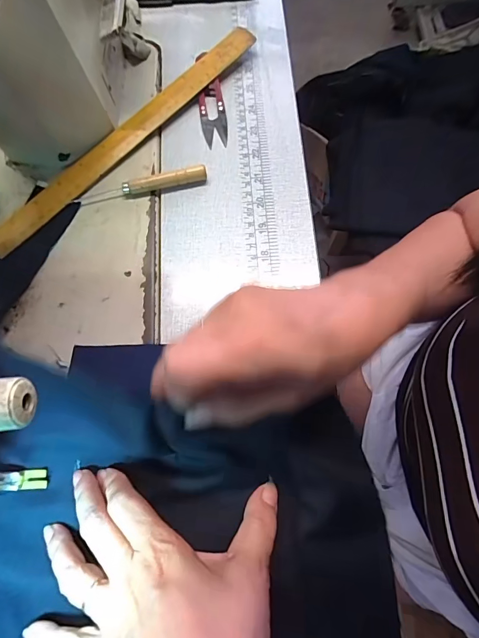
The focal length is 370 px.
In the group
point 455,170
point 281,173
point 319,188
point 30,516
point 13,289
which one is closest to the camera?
point 30,516

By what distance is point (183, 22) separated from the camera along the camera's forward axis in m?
0.397

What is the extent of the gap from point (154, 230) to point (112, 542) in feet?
0.730

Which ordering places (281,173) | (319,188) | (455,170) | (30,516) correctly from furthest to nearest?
(319,188)
(455,170)
(281,173)
(30,516)

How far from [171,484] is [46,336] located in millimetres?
145

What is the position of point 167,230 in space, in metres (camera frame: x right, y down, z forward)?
(-0.060, -0.074, 0.302)

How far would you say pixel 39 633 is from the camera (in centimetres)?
19.9

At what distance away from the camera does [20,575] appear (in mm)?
221

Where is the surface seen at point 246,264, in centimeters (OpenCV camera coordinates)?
(0.6, -4.3, 29.1)

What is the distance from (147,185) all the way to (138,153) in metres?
0.042

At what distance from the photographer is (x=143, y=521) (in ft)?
0.649

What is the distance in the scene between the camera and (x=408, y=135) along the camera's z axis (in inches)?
30.26

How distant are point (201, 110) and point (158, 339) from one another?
0.714 feet

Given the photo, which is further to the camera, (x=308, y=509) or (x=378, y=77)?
(x=378, y=77)

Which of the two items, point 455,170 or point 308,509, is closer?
point 308,509

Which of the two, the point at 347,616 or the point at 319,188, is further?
the point at 319,188

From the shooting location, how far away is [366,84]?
2.615 feet

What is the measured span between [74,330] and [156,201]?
12.8 centimetres

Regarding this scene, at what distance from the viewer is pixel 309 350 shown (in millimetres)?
174

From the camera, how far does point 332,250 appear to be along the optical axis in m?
1.085

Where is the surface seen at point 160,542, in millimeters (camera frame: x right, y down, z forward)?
(-42, 118, 191)

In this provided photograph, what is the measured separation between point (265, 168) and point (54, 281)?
20.0cm

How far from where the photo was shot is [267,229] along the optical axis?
0.984 feet
